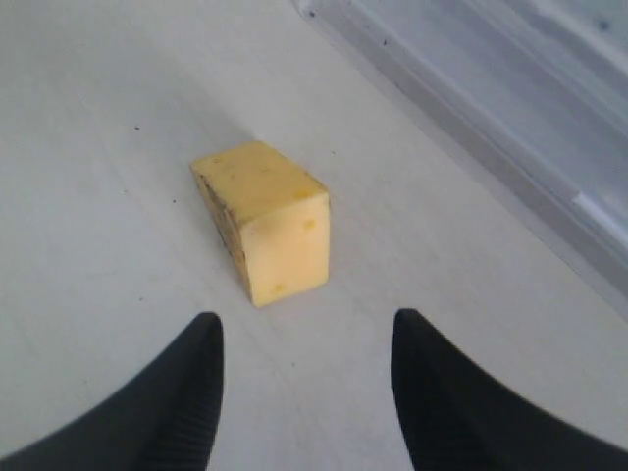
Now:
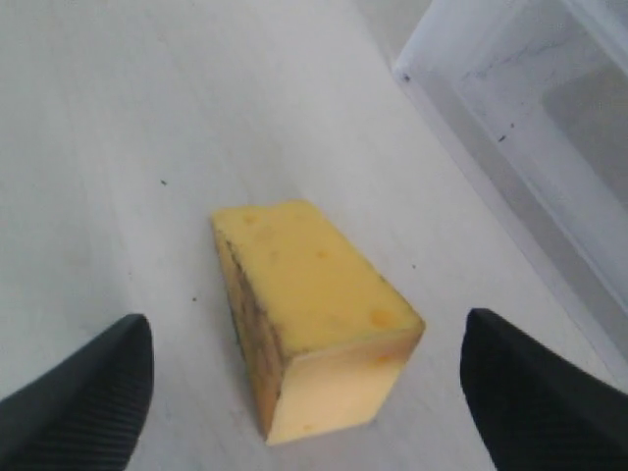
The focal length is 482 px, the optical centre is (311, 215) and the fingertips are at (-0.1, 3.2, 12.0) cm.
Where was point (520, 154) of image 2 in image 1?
[400, 51]
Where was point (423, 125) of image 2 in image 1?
[328, 47]
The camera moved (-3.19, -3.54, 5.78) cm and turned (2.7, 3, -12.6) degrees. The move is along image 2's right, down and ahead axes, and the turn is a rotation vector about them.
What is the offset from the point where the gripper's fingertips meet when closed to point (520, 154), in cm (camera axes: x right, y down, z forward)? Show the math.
In image 1: (400, 51)
Lens distortion: small
Without the rotation = (400, 51) rotated by (-2.7, -3, 12.6) degrees = (404, 97)
Shift in x = 404 - 520 = -116 px
Pixels from centre = 404 - 311 = 93 px
Depth = (focal length * move right - pixels from centre * move ahead) / shift = (482 * (-3.19) - 93 * 5.78) / (-116) = (-1537.58 - 537.54) / (-116) = -2075.12 / (-116) = 17.9 cm
Right of the camera = (x - centre x) * depth / focal length = (520 - 311) * 17.9 / 482 = 7.8 cm
Down from the camera = (y - centre y) * depth / focal length = (154 - 215) * 17.9 / 482 = -2.3 cm
Offset = (right, down, depth) - fingertips = (7.8, -2.3, 17.9) - (-0.1, 3.2, 12.0) = (7.9, -5.5, 5.9) cm
Is that point where the fingertips would close? no
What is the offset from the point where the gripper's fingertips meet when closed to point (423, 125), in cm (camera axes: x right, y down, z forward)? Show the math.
In image 1: (328, 47)
Lens distortion: small
Without the rotation = (328, 47) rotated by (-2.7, -3, 12.6) degrees = (336, 77)
Shift in x = 336 - 423 = -87 px
Pixels from centre = 336 - 311 = 25 px
Depth = (focal length * move right - pixels from centre * move ahead) / shift = (482 * (-3.19) - 25 * 5.78) / (-87) = (-1537.58 - 144.5) / (-87) = -1682.08 / (-87) = 19.3 cm
Right of the camera = (x - centre x) * depth / focal length = (423 - 311) * 19.3 / 482 = 4.5 cm
Down from the camera = (y - centre y) * depth / focal length = (125 - 215) * 19.3 / 482 = -3.6 cm
Offset = (right, down, depth) - fingertips = (4.5, -3.6, 19.3) - (-0.1, 3.2, 12.0) = (4.6, -6.8, 7.3) cm
Is that point where the fingertips would close? no
